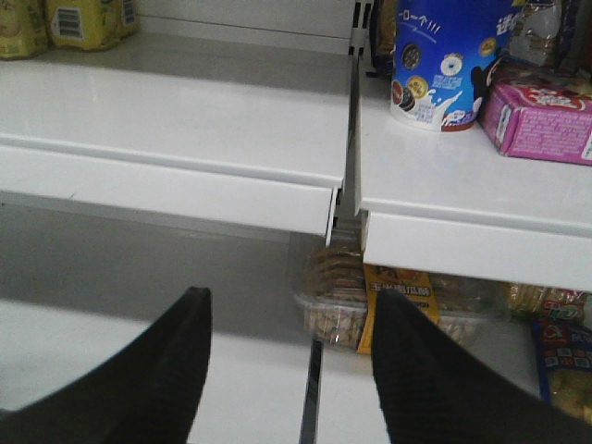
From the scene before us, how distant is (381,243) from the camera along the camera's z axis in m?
0.245

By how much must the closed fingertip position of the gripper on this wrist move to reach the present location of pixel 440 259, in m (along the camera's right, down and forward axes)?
(0.077, -0.003, 0.124)

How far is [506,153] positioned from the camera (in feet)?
1.021

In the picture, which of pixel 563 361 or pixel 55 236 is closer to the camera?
pixel 563 361

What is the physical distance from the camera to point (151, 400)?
0.234 ft

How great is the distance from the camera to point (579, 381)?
48.6 centimetres

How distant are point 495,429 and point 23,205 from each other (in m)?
0.852

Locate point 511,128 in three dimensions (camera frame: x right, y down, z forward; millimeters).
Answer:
(143, -53, 305)

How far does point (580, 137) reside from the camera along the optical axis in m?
0.299

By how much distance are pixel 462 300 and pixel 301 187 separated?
1.052 ft

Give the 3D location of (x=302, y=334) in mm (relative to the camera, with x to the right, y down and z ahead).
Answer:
(9, 156, 564)

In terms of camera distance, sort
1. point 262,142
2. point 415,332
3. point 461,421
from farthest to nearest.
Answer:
point 262,142, point 415,332, point 461,421

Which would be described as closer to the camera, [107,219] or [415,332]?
[415,332]

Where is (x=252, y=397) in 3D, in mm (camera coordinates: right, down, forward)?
(-45, 199, 482)

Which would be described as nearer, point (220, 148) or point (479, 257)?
point (479, 257)

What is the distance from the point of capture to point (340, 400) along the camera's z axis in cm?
48.6

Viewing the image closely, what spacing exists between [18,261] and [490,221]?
63.7cm

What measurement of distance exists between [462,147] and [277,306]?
356mm

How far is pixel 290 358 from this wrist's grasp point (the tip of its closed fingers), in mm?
434

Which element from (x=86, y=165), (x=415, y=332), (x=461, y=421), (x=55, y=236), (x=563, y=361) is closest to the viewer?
(x=461, y=421)

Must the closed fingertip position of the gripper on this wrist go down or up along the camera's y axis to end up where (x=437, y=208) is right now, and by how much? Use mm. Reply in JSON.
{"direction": "up", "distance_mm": 30}

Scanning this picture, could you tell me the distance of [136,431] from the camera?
0.065 m

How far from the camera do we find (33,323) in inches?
21.57

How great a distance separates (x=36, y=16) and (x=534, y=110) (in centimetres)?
44.1

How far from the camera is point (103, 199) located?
28.1cm

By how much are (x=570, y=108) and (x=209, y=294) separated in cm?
28.3

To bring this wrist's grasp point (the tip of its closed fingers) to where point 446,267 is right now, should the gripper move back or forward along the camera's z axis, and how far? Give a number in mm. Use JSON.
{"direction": "forward", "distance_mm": 124}
